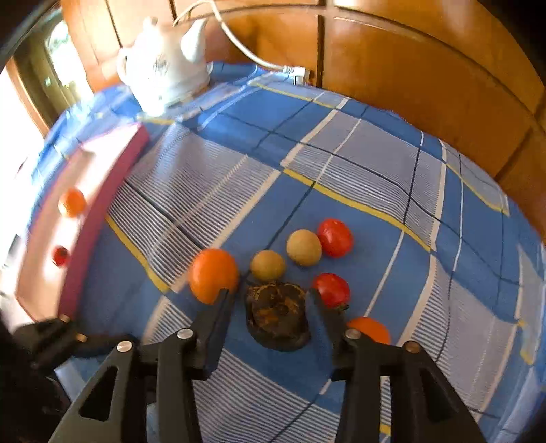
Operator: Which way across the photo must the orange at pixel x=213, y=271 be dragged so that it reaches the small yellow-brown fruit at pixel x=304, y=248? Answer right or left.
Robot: Right
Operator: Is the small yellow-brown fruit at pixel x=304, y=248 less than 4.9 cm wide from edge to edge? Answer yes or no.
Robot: Yes
